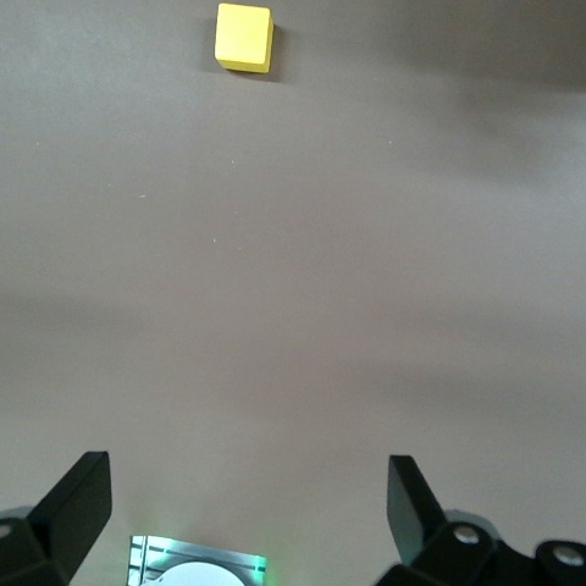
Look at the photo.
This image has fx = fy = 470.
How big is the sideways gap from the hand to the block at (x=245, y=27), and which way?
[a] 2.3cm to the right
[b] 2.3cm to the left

b

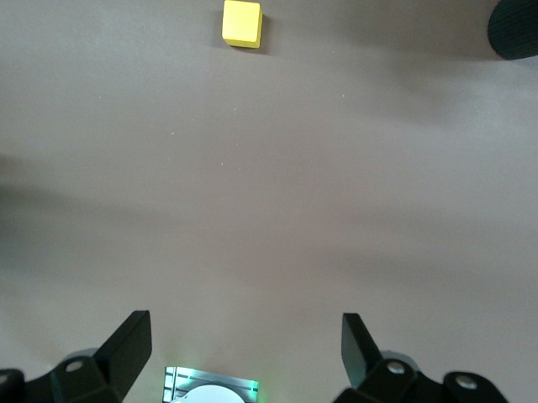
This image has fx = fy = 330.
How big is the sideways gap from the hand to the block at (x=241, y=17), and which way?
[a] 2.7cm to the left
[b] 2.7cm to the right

a

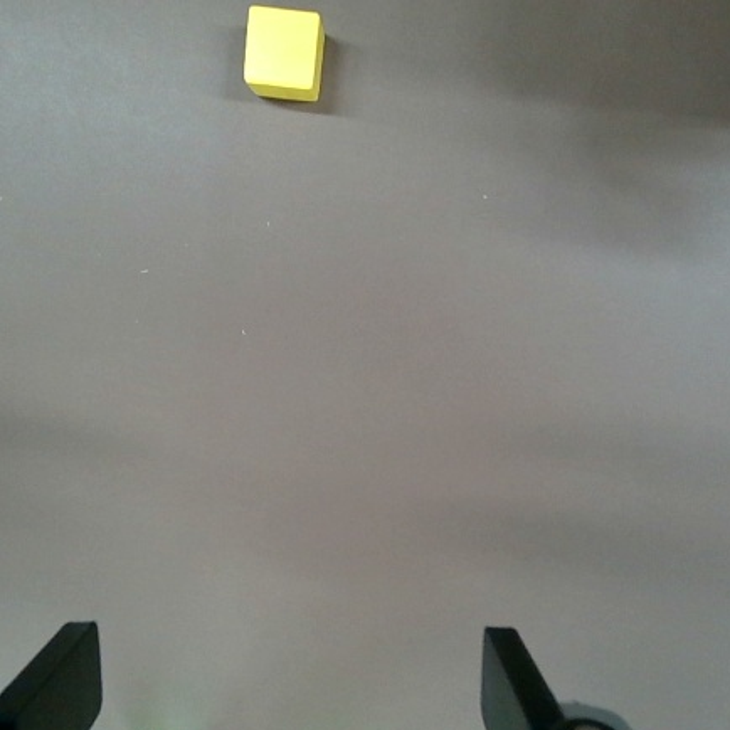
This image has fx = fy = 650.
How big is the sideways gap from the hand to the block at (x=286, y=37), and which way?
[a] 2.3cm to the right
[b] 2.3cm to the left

b

